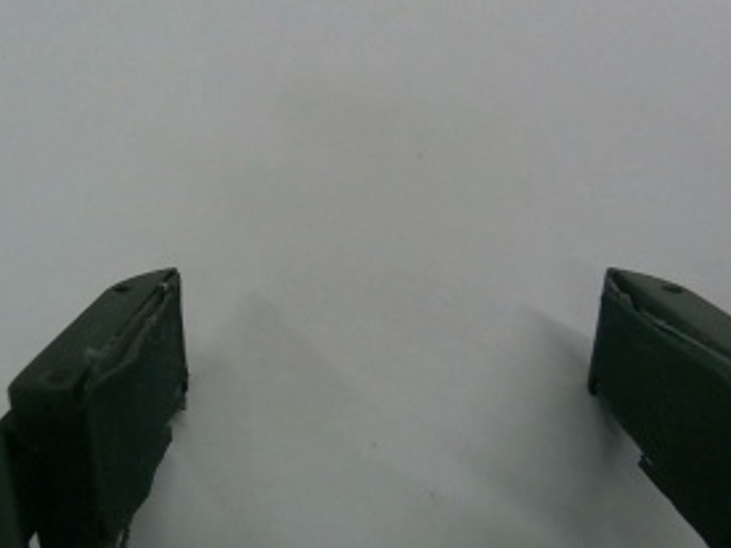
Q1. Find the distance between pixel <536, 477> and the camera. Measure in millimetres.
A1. 105 mm.

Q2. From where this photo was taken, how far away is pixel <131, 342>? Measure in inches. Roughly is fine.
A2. 3 in.

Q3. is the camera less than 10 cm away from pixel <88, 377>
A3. Yep.

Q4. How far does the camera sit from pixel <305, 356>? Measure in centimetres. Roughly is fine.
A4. 11 cm.

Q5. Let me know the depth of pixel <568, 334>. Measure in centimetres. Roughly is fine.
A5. 12 cm.

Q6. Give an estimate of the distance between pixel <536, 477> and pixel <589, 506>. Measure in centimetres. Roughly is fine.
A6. 1 cm.

